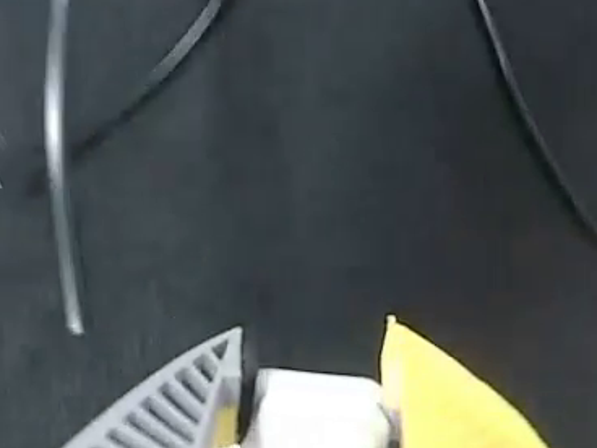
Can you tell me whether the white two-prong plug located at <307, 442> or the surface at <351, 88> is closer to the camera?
the white two-prong plug located at <307, 442>
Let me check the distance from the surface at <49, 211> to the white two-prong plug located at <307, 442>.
roughly 0.154 metres
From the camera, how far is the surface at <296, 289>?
roughly 0.253 metres
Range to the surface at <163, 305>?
roughly 0.246 metres
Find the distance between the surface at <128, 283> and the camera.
roughly 0.244 metres
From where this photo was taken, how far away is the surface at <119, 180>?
roughly 0.241 metres
